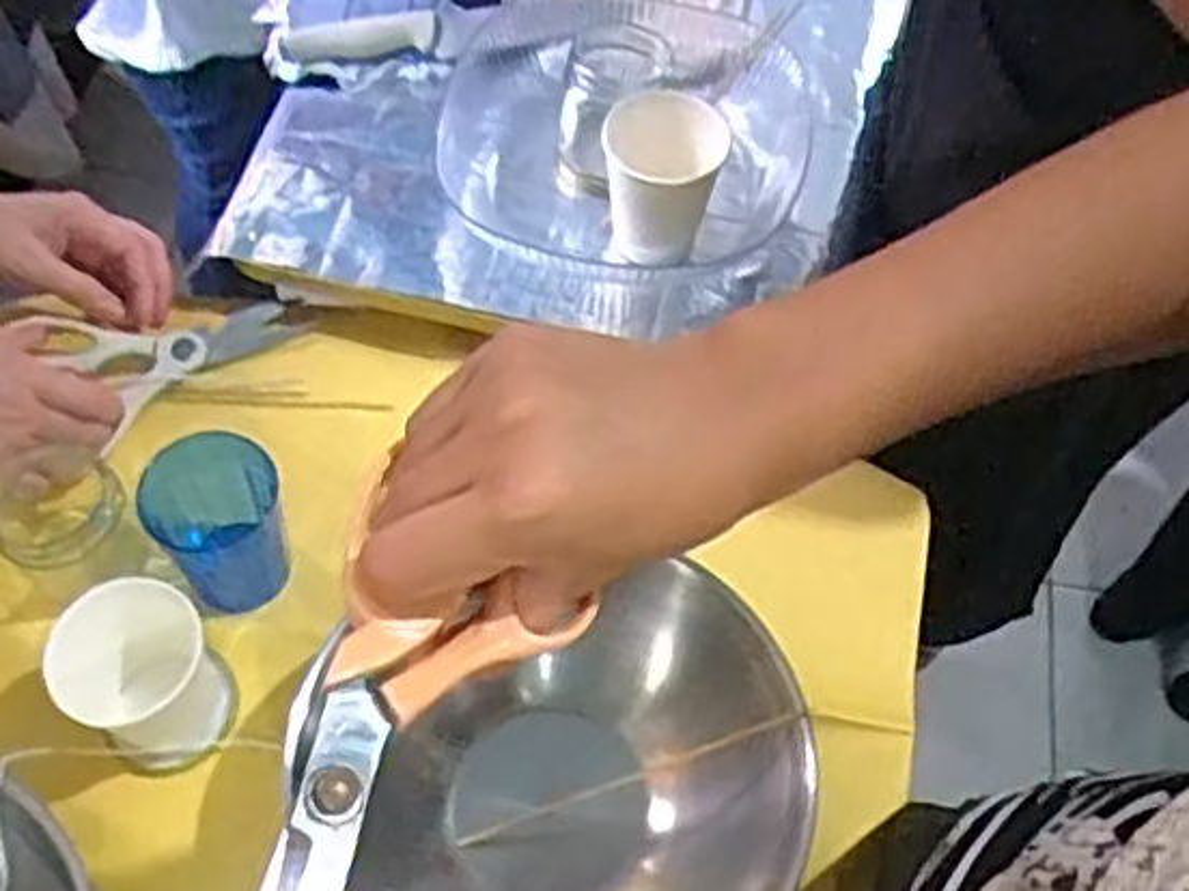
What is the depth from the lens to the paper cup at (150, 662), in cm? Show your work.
Opposite edges: (41, 675), (230, 676)
Real size parallel to the image plane ~ 9.7 cm
Apparent size = sqrt((230 - 41)**2 + (676 - 675)**2) = 189 px
Focal length ~ 1220 px
Distance = focal length * real size / apparent size = 1220 * 9.7 / 189 = 62.6 cm
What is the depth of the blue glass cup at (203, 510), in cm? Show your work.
Opposite edges: (219, 430), (219, 613)
Real size parallel to the image plane ~ 10.1 cm
Apparent size = 613 - 430 = 183 px
Distance = focal length * real size / apparent size = 1220 * 10.1 / 183 = 67.3 cm
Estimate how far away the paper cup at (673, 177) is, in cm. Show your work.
Opposite edges: (663, 89), (663, 266)
Real size parallel to the image plane ~ 10.9 cm
Apparent size = 266 - 89 = 177 px
Distance = focal length * real size / apparent size = 1220 * 10.9 / 177 = 75.1 cm
